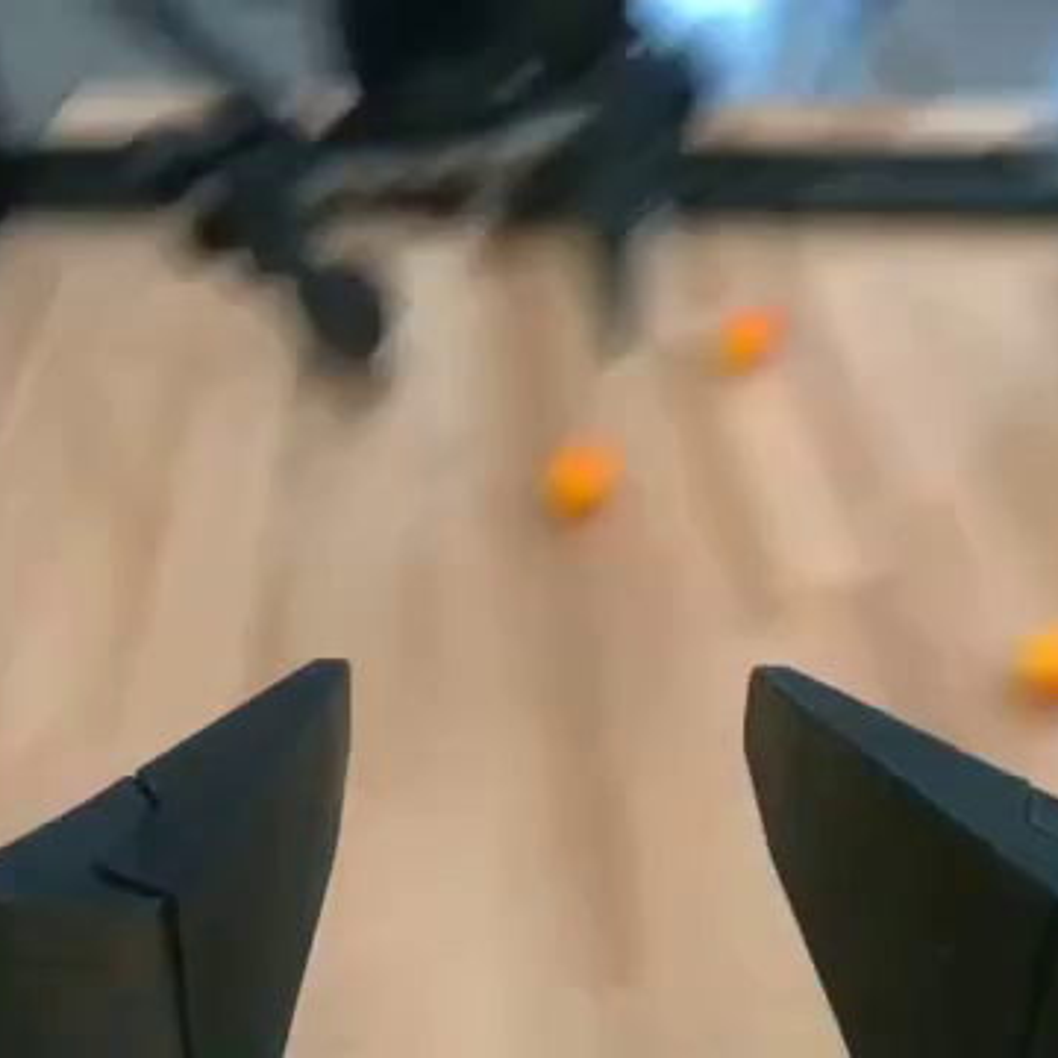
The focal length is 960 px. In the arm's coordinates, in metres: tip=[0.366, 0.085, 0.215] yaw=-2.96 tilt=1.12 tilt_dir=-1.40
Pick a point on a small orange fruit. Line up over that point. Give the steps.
Small orange fruit: pixel (586, 465)
Spot straight below the gripper: below the picture
Gap right in the picture ~ 0.042 m
Gap up in the picture ~ 0.263 m
Picture right, in the arm's axes = (cos(yaw), sin(yaw)) = (cos(-2.96), sin(-2.96)) = (-0.984, -0.181)
Picture up, in the arm's axes = (-sin(yaw), cos(yaw)) = (0.181, -0.984)
Move = gap right * picture right + gap up * picture up = 0.042 * (-0.984, -0.181) + 0.263 * (0.181, -0.984) = (0.006, -0.266) m
Goal = tip + move = (0.366, 0.085) + (0.006, -0.266) = (0.372, -0.181) m
Length of the move = sqrt(0.006**2 + (-0.266)**2) = 0.266 m
Already lined up (within 0.02 m)? 0.266 >= 0.02, so no
